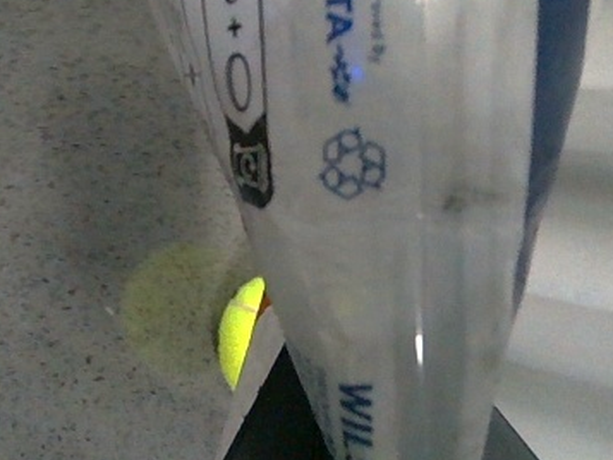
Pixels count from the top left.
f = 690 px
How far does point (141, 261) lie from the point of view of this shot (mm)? In camera coordinates, point (141, 261) has a depth of 278 millimeters.
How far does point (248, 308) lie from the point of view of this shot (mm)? In camera coordinates, point (248, 308) has a depth of 308 millimeters.
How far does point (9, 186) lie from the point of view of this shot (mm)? In camera coordinates, point (9, 186) has a depth of 220 millimeters.
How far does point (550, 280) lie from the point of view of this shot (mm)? In camera coordinates, point (550, 280) has a depth of 460 millimeters.
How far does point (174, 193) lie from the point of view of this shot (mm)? In camera coordinates, point (174, 193) has a depth of 288 millimeters.
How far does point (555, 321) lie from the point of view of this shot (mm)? In camera coordinates, point (555, 321) has a depth of 468 millimeters.
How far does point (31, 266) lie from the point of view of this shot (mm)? The depth of point (31, 266) is 233 millimeters.
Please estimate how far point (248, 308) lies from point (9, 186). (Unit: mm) The straight-line distance between point (248, 308) and point (9, 186) is 123 millimeters.
